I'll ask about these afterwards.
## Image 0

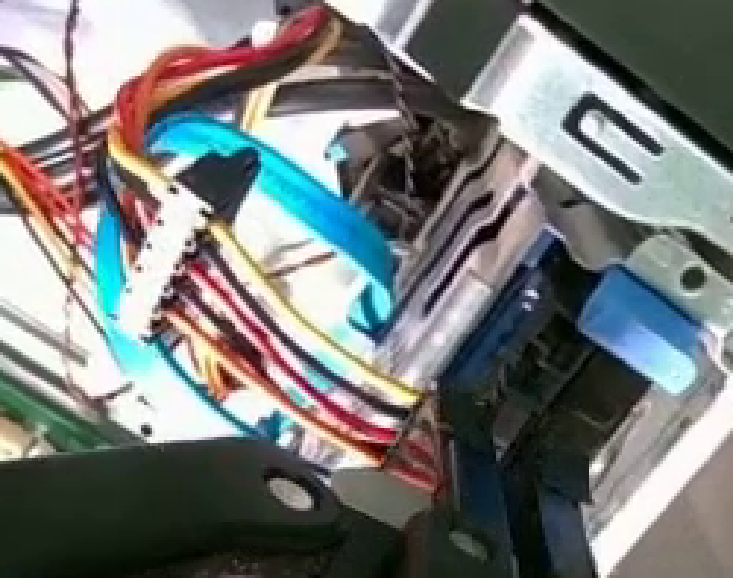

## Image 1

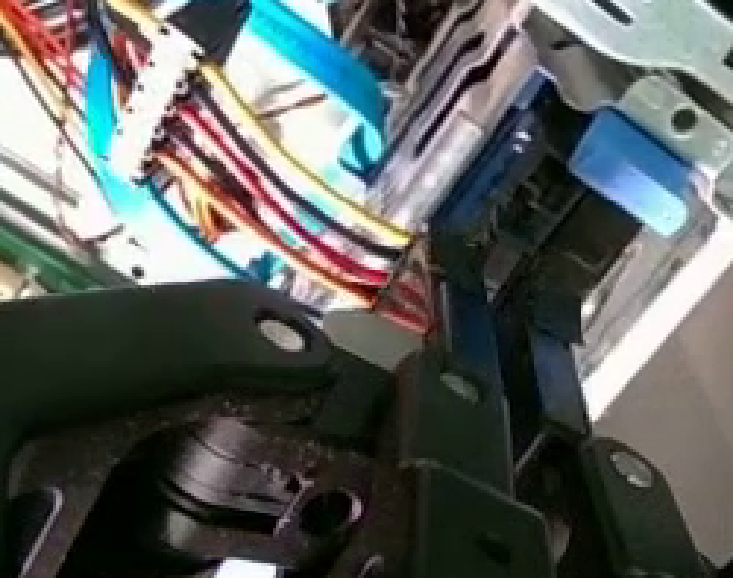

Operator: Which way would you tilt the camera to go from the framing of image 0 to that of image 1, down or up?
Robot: down
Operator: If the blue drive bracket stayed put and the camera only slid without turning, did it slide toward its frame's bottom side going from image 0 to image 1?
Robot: yes
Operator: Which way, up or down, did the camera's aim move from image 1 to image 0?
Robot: up
